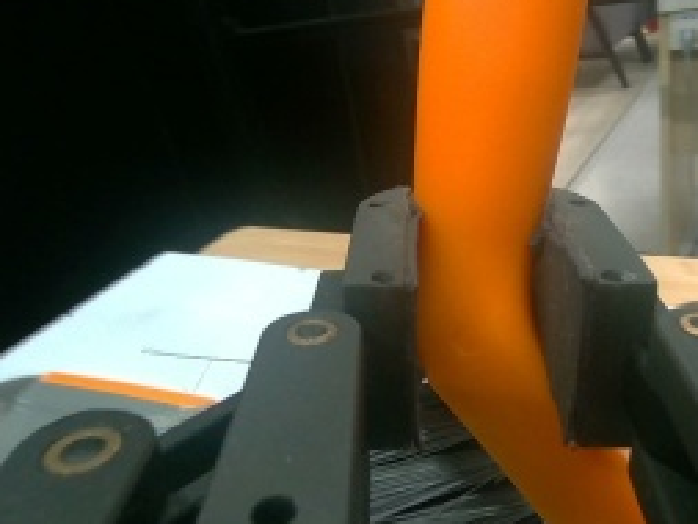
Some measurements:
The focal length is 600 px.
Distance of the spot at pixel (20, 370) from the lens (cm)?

53.9 cm

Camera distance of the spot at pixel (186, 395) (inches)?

17.5 in

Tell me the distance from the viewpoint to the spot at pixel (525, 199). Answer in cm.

8.8 cm

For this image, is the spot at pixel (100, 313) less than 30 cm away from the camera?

nope

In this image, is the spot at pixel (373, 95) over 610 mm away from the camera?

yep

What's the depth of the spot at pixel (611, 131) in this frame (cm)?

259.5 cm

